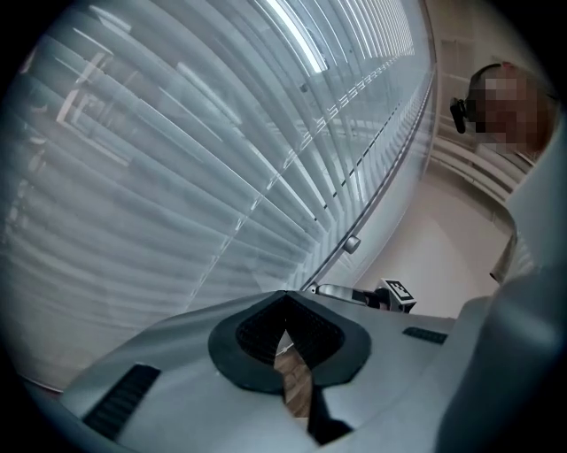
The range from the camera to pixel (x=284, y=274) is 21 cm.
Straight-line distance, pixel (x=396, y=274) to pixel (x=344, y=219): 146 cm.
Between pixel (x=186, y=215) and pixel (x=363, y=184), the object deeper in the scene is pixel (x=363, y=184).
